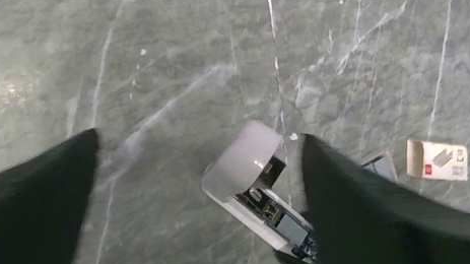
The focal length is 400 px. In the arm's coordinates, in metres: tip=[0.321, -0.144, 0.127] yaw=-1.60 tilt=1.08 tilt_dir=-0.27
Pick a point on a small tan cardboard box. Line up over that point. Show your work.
Small tan cardboard box: pixel (430, 159)
Going straight down, the gripper lands at: (132, 145)
Error right in the image ≈ 0.246 m
Error up in the image ≈ -0.008 m
Image right, in the arm's axes = (cos(yaw), sin(yaw)) = (cos(-1.60), sin(-1.60)) = (-0.029, -1.000)
Image up, in the arm's axes = (-sin(yaw), cos(yaw)) = (1.000, -0.029)
Move = error right × image right + error up × image up = 0.246 × (-0.029, -1.000) + (-0.008) × (1.000, -0.029) = (-0.015, -0.246) m
Target = tip + move = (0.321, -0.144) + (-0.015, -0.246) = (0.306, -0.390) m
Length of the move = √((-0.015)² + (-0.246)²) = 0.246 m
Already lined up (within 0.02 m)? 0.246 ≥ 0.02, so no
